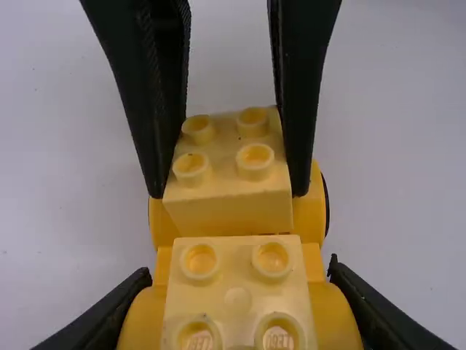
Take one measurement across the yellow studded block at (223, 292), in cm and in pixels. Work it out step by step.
Actual span ~ 3.1 cm
Edge pixels: (167, 292), (308, 292)
Span in pixels = 308 - 167 = 141 px
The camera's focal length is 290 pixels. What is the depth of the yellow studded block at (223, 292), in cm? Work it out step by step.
Depth = focal length * actual span / span in pixels = 290 * 3.1 / 141 = 6.4 cm
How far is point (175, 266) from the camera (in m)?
0.067
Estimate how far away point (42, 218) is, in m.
0.120
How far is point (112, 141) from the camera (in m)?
0.146
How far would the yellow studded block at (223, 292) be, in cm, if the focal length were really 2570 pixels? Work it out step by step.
Depth = focal length * actual span / span in pixels = 2570 * 3.1 / 141 = 56.5 cm
